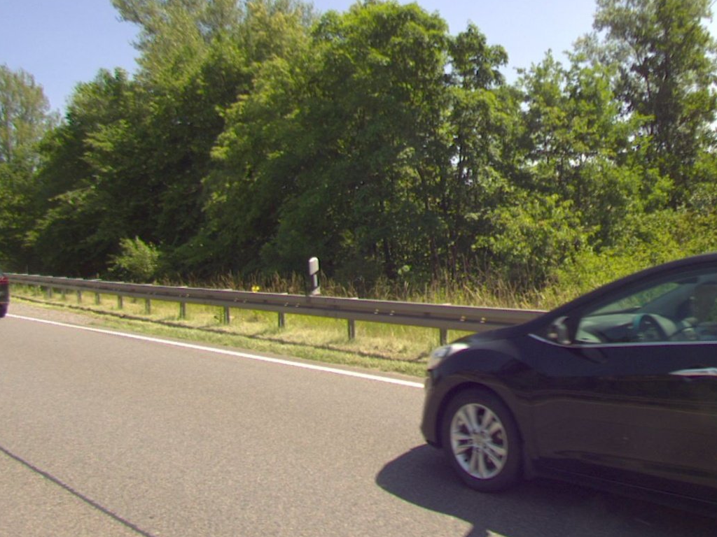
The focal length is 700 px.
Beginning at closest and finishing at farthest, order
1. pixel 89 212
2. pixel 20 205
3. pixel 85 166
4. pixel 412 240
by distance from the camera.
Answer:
pixel 412 240, pixel 89 212, pixel 85 166, pixel 20 205

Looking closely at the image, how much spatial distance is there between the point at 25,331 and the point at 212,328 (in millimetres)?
3841

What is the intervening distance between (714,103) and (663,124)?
1759 mm

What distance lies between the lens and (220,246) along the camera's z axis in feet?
85.0

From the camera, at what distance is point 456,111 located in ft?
69.2

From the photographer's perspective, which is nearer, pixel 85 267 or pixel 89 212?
pixel 89 212

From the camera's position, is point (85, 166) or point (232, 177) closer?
point (232, 177)

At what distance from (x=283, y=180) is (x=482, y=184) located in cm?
749

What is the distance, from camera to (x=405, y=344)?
463 inches

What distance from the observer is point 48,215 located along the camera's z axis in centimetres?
4001

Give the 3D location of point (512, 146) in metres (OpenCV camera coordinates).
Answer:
(5.21, -4.01, 22.95)

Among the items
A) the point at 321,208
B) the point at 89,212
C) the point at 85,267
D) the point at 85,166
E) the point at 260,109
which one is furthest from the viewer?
the point at 85,166

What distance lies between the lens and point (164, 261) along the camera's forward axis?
96.6 ft

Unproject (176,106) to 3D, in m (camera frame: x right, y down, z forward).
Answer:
(-7.64, -6.76, 31.22)

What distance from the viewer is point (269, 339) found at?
1180cm

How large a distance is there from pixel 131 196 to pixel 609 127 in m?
22.8

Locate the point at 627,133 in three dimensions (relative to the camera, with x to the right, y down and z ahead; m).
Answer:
(7.94, -3.90, 19.61)

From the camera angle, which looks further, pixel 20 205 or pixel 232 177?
pixel 20 205

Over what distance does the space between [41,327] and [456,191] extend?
10.2 meters

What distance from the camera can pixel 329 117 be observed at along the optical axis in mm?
22063

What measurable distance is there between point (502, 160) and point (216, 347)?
12108mm

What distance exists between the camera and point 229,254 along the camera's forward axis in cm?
2593

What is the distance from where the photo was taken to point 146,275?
30522 millimetres
